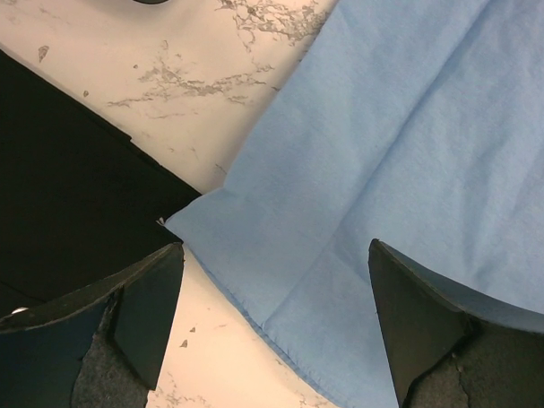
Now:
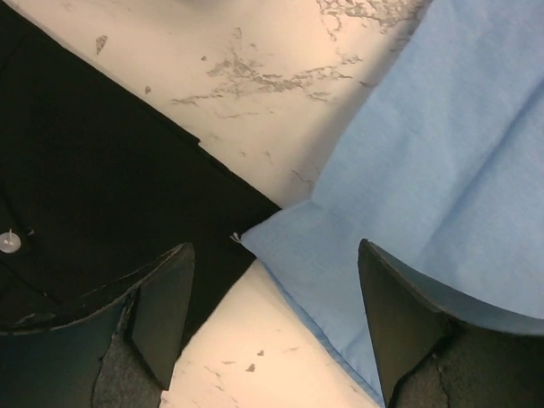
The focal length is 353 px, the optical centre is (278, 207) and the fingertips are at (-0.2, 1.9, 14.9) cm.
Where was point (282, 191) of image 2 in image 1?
[206, 182]
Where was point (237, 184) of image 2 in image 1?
[166, 176]
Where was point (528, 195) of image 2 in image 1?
[420, 184]
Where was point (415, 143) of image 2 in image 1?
[317, 139]
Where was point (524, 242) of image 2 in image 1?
[421, 226]
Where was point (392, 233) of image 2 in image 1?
[301, 218]
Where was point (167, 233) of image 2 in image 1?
[101, 219]
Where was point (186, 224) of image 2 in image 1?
[118, 211]
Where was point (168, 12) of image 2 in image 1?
[104, 26]
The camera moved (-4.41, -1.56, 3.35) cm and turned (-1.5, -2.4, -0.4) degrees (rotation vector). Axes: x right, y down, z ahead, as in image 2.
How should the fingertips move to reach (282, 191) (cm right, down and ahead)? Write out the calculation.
Same point in image 1: (206, 182)
Lens distortion: small
Corrected for the turn = (206, 182) rotated by (1.5, 2.4, 0.4) degrees = (221, 172)
Parallax in x = 221 - 282 = -61 px
Pixels from centre = 221 - 278 = -57 px
Depth = (focal length · move right - pixels from centre · move ahead) / parallax = (353 · (-4.41) - (-57) · 3.35) / (-61) = (-1556.73 - (-190.95)) / (-61) = -1365.78 / (-61) = 22.4 cm
Right of the camera = (x - centre x) · depth / focal length = (282 - 278) · 22.4 / 353 = 0.3 cm
Down from the camera = (y - centre y) · depth / focal length = (191 - 207) · 22.4 / 353 = -1.0 cm
Offset = (right, down, depth) - fingertips = (0.3, -1.0, 22.4) - (-0.2, 1.9, 14.9) = (0.5, -2.9, 7.5) cm
Would the fingertips close on that exact spot? no
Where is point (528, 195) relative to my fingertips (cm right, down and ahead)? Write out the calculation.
Same point in image 1: (420, 184)
Lens distortion: small
Corrected for the turn = (420, 184) rotated by (1.5, 2.4, 0.4) degrees = (438, 175)
Parallax in x = 438 - 528 = -90 px
Pixels from centre = 438 - 278 = 160 px
Depth = (focal length · move right - pixels from centre · move ahead) / parallax = (353 · (-4.41) - 160 · 3.35) / (-90) = (-1556.73 - 536) / (-90) = -2092.73 / (-90) = 23.3 cm
Right of the camera ≈ 16.8 cm
Down from the camera ≈ -0.8 cm
Offset = (right, down, depth) - fingertips = (16.8, -0.8, 23.3) - (-0.2, 1.9, 14.9) = (17.0, -2.7, 8.4) cm
Would the fingertips close on that exact spot? no
